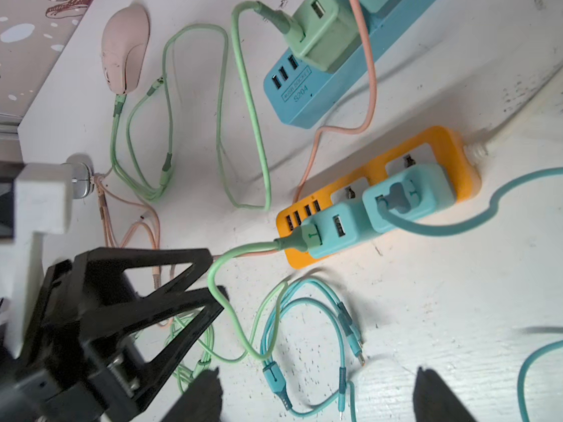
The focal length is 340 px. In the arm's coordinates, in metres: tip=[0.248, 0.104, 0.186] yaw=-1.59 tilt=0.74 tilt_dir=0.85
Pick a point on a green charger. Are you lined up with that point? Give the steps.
Green charger: at (321, 27)
Spot straight below the gripper: (461, 269)
Error right in the image ≈ -0.065 m
Error up in the image ≈ 0.145 m
Image right, in the arm's axes = (cos(yaw), sin(yaw)) = (cos(-1.59), sin(-1.59)) = (-0.019, -1.000)
Image up, in the arm's axes = (-sin(yaw), cos(yaw)) = (1.000, -0.019)
Move = error right × image right + error up × image up = -0.065 × (-0.019, -1.000) + 0.145 × (1.000, -0.019) = (0.146, 0.062) m
Target = tip + move = (0.248, 0.104) + (0.146, 0.062) = (0.394, 0.166) m
Length of the move = √(0.146² + 0.062²) = 0.159 m
Lined up (within 0.02 m)? 0.159 ≥ 0.02, so no
